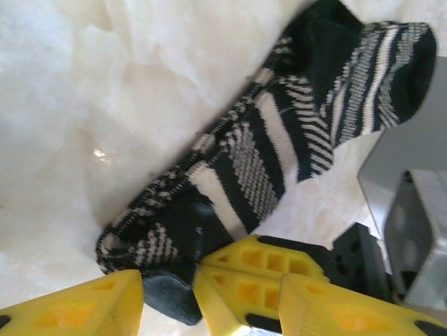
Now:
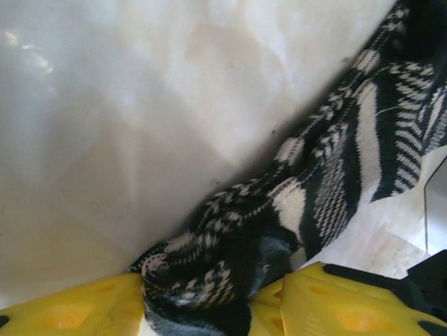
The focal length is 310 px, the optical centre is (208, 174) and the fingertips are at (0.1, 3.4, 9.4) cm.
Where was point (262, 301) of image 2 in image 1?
[208, 263]
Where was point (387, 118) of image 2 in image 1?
[290, 116]
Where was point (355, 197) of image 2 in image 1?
[279, 179]
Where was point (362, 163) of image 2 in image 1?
[278, 152]
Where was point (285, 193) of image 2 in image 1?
[197, 172]
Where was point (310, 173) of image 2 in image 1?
[216, 157]
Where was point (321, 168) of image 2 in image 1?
[226, 154]
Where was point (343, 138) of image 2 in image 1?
[247, 133]
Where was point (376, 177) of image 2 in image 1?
[293, 162]
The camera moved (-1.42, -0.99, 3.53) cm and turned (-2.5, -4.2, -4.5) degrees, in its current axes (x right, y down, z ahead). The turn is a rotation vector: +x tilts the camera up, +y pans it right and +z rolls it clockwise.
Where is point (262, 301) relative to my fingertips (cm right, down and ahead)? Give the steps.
Match in image 1: (208, 263)
Lens distortion: small
Corrected for the turn = (208, 263) rotated by (2.5, 4.2, 4.5) degrees = (224, 249)
Shift in y = 249 - 301 = -52 px
Pixels from centre = 249 - 174 = 75 px
Depth = (focal length × move down - pixels from centre × move ahead) / shift = (310 × (-0.99) - 75 × 3.53) / (-52) = (-306.9 - 264.75) / (-52) = -571.65 / (-52) = 11.0 cm
Right of the camera = (x - centre x) × depth / focal length = (262 - 208) × 11.0 / 310 = 1.9 cm
Down from the camera = (y - centre y) × depth / focal length = (301 - 174) × 11.0 / 310 = 4.5 cm
From the fingertips = (right, down, depth) - fingertips = (1.9, 4.5, 11.0) - (0.1, 3.4, 9.4) = (1.8, 1.1, 1.6) cm
Between the fingers? maybe
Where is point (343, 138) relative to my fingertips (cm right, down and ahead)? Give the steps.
Match in image 1: (247, 133)
Lens distortion: small
Corrected for the turn = (247, 133) rotated by (2.5, 4.2, 4.5) degrees = (274, 123)
Shift in x = 274 - 343 = -69 px
Pixels from centre = 274 - 208 = 66 px
Depth = (focal length × move right - pixels from centre × move ahead) / shift = (310 × (-1.42) - 66 × 3.53) / (-69) = (-440.2 - 232.98) / (-69) = -673.18 / (-69) = 9.8 cm
Right of the camera = (x - centre x) × depth / focal length = (343 - 208) × 9.8 / 310 = 4.3 cm
Down from the camera = (y - centre y) × depth / focal length = (138 - 174) × 9.8 / 310 = -1.1 cm
From the fingertips = (right, down, depth) - fingertips = (4.3, -1.1, 9.8) - (0.1, 3.4, 9.4) = (4.2, -4.5, 0.4) cm
Between the fingers? no
